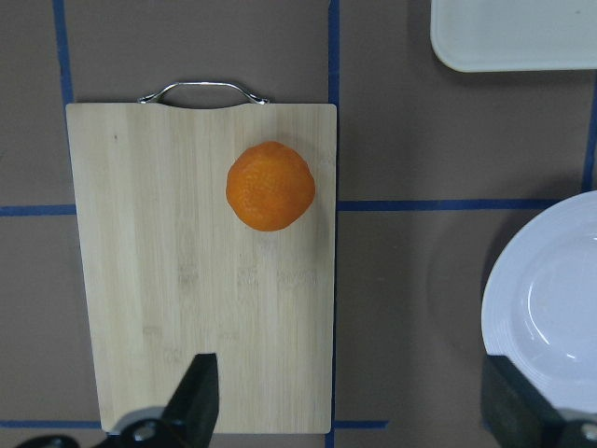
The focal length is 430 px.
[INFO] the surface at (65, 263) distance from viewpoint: 43 cm
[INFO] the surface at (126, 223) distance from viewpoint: 41 cm
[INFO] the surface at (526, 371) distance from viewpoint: 43 cm
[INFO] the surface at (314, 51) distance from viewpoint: 38 cm
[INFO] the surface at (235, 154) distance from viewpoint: 39 cm
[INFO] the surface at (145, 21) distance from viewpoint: 38 cm
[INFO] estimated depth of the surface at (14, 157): 41 cm
